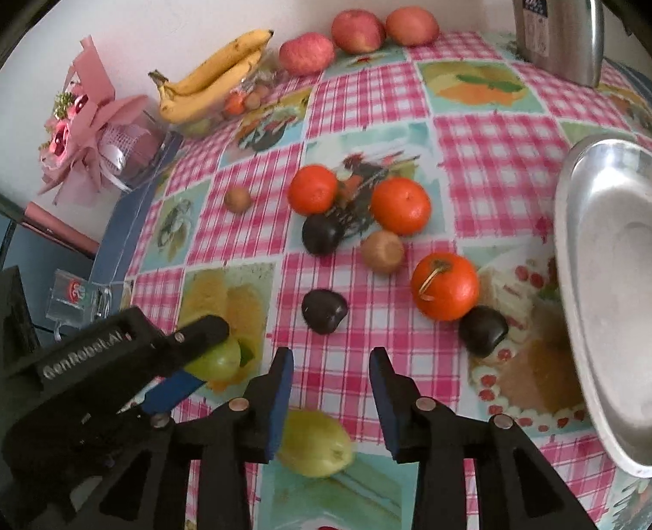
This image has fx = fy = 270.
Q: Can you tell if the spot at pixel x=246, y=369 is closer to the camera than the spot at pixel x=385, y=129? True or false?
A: True
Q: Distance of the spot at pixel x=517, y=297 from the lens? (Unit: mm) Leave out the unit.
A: 121
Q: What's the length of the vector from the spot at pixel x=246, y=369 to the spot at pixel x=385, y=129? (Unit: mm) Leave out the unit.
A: 225
